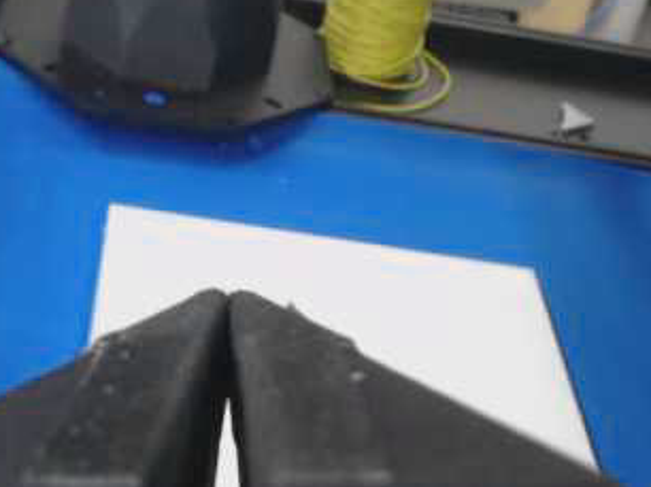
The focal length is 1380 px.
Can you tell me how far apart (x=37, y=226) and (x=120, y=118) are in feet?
0.28

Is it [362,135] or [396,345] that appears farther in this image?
[362,135]

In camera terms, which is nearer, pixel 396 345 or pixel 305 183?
pixel 396 345

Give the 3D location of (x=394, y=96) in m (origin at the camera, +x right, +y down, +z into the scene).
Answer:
(0.044, -0.093, 0.886)

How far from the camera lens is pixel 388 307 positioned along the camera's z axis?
67.4 cm

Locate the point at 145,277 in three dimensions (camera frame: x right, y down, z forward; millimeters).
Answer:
(-85, 16, 652)

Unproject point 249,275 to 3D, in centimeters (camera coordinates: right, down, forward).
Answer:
(-3.7, 1.5, 66.9)

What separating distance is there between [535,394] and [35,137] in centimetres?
30.1

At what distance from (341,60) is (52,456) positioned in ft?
2.60

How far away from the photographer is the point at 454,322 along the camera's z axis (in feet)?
2.21

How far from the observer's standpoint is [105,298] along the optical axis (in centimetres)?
62.9

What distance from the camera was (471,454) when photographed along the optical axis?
3.53 inches

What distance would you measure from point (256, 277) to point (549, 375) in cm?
14.6

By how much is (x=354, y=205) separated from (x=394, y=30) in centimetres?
14.5

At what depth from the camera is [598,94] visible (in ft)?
3.17

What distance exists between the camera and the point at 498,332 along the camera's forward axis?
0.68 metres

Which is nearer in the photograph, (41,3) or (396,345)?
(396,345)

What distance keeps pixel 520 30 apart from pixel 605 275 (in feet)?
0.94

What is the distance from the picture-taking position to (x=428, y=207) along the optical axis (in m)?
0.77

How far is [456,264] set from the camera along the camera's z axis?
2.359ft

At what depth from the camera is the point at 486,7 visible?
1148 millimetres
